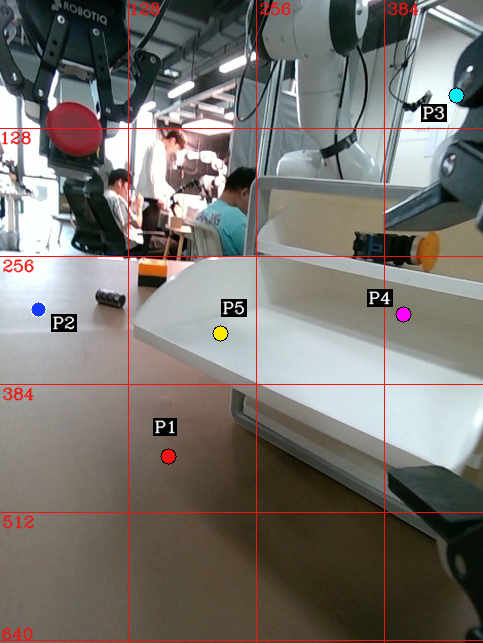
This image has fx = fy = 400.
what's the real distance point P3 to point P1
39.1 cm.

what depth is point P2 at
79.7 cm.

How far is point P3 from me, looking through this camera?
9.9 cm.

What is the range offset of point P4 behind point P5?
10.8 cm.

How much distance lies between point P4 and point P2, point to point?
68.7 cm.

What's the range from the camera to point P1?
41.1 cm.

